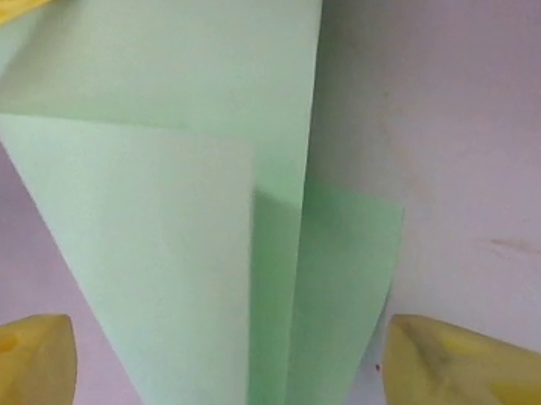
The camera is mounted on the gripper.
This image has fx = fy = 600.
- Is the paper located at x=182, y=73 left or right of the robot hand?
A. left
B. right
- A. left
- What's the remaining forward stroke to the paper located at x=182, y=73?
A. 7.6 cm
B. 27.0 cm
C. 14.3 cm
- A. 7.6 cm
